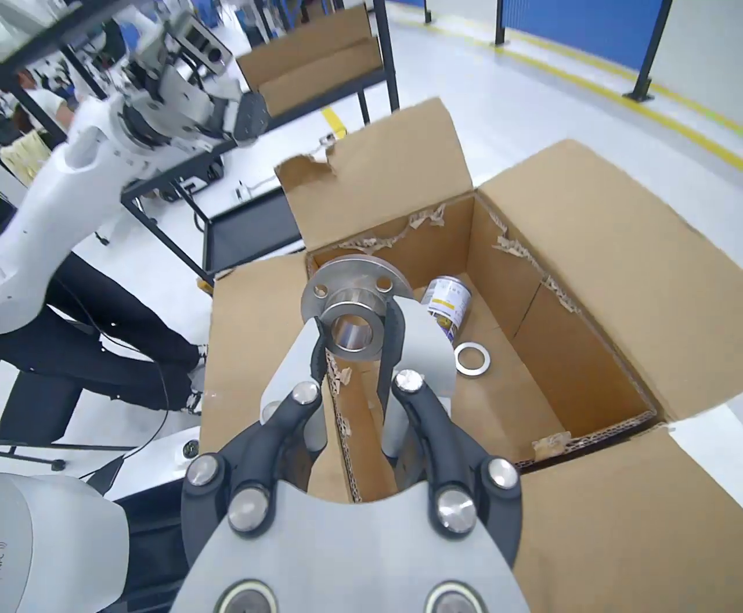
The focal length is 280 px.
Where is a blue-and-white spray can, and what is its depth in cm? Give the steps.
Position in the image: (447, 299)
Edge pixels: (432, 280), (463, 320)
Apparent size = √((463 − 432)² + (320 − 280)²) = 51 px
True size ≈ 7.3 cm
Distance from the camera = focal length × true size ÷ apparent size = 280 × 7.3 ÷ 51 = 40.1 cm
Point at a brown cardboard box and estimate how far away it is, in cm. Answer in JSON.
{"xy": [579, 233], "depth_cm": 26.6}
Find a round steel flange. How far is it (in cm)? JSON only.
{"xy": [353, 284], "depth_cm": 13.0}
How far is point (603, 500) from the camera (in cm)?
16.8
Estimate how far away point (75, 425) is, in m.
1.113
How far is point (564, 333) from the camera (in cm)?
28.2
